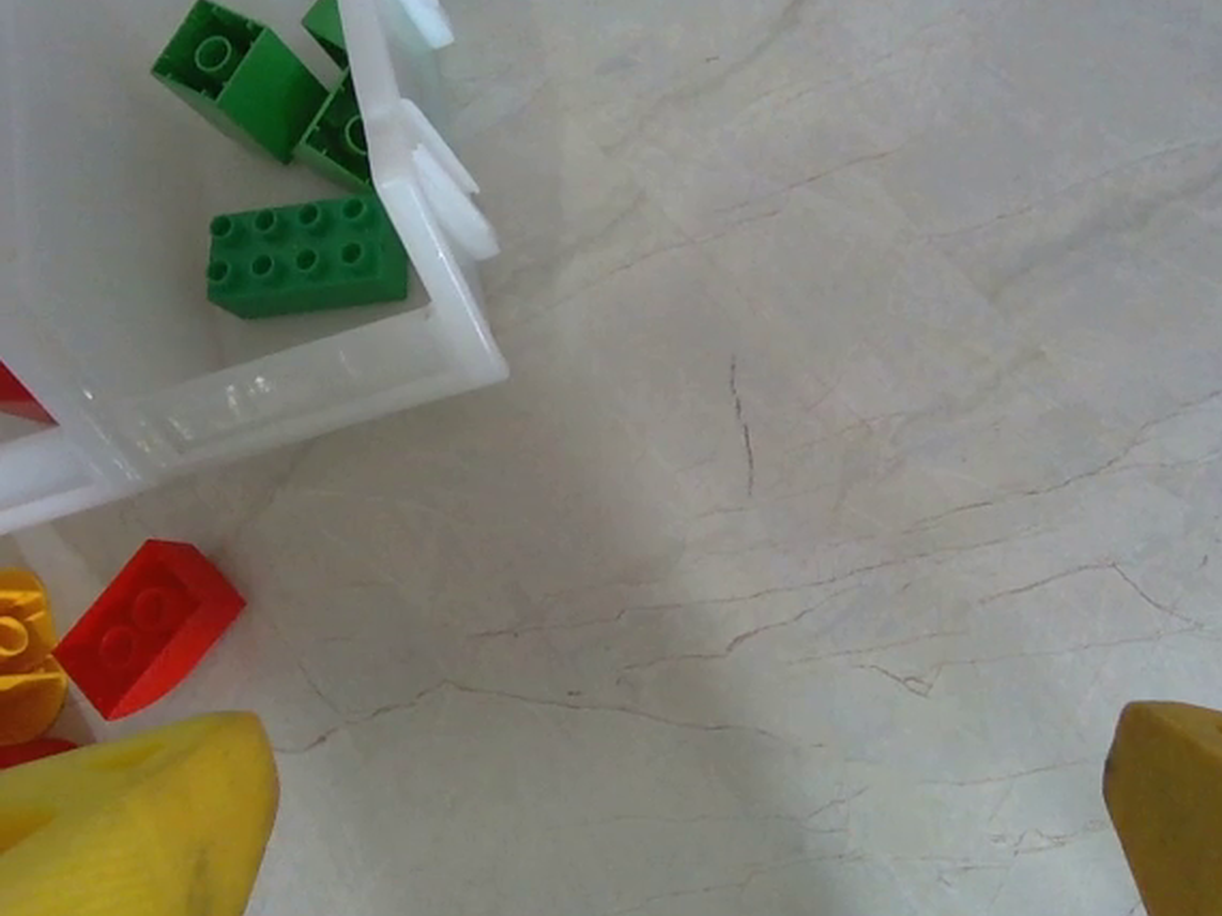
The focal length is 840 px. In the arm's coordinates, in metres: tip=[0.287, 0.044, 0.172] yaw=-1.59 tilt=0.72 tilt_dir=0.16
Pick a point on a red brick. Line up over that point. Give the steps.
Red brick: at (146, 623)
Spot straight below the gripper: (772, 690)
Gap right in the image ≈ -0.194 m
Gap up in the image ≈ 0.020 m
Image right, in the arm's axes = (cos(yaw), sin(yaw)) = (cos(-1.59), sin(-1.59)) = (-0.019, -1.000)
Image up, in the arm's axes = (-sin(yaw), cos(yaw)) = (1.000, -0.019)
Move = gap right * image right + gap up * image up = -0.194 * (-0.019, -1.000) + 0.020 * (1.000, -0.019) = (0.024, 0.194) m
Goal = tip + move = (0.287, 0.044) + (0.024, 0.194) = (0.311, 0.238) m
Distance to move = sqrt(0.024^2 + 0.194^2) = 0.195 m
Lined up before moving (within 0.02 m)? 0.195 >= 0.02, so no
